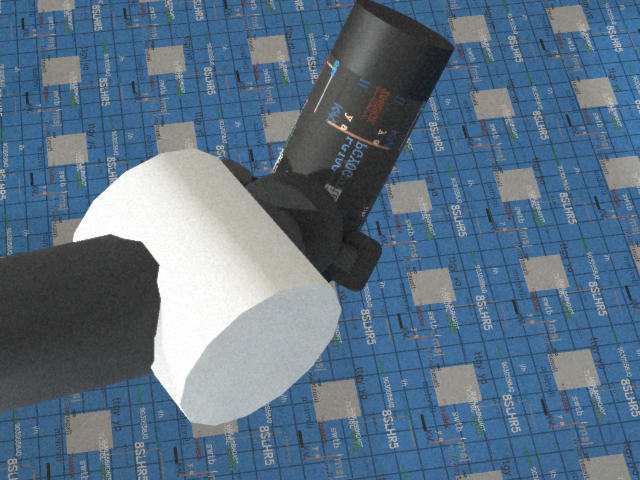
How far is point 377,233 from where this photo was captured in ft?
7.623

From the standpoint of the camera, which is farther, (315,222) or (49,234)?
(49,234)

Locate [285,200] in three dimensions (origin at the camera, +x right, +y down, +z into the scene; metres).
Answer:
(-0.022, -0.026, 0.979)

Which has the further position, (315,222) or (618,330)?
(618,330)

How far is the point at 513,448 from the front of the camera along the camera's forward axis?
2.099 m

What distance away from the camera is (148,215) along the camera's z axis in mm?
824

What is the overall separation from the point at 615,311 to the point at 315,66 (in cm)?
66.7

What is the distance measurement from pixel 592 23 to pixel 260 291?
1.928 meters

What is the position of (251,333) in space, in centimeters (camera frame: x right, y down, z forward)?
(-3.7, 5.0, 80.5)

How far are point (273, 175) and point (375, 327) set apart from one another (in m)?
1.233

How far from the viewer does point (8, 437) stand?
82.50 inches

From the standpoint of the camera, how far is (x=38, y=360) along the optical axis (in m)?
0.784

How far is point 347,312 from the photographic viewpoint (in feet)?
7.326

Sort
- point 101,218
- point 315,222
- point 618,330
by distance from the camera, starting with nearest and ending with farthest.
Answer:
point 101,218 < point 315,222 < point 618,330

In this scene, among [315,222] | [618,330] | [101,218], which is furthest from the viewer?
[618,330]

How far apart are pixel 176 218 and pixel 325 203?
0.625 feet

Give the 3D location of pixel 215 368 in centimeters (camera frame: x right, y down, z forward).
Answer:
(-5.6, 6.9, 80.7)

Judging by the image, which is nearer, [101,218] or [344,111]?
[101,218]

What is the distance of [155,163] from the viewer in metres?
0.843

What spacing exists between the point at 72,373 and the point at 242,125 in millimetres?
1674

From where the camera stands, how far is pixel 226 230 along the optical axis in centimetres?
81.6

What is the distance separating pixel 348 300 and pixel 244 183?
1223 mm

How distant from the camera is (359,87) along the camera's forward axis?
40.02 inches
